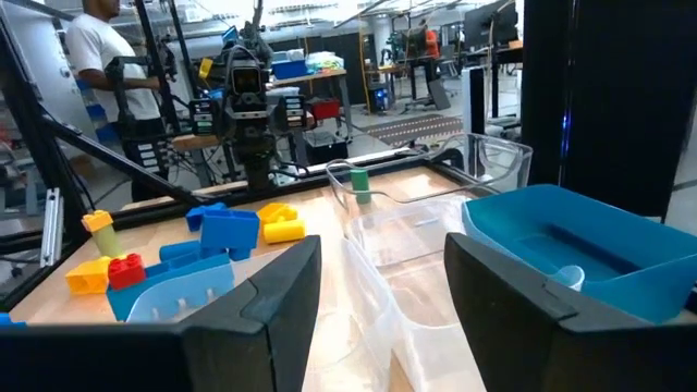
Operator: Would you say the red block at (126, 271) is left or right of the gripper?
Robot: left
Operator: How much approach distance remains between the fingertips and the red block at (126, 271)?
Robot: around 22.1 cm
Operator: In the picture from the camera on the wrist, what's the up/down difference between the red block at (126, 271) and the gripper's direction line?
Robot: down by 14.8 cm
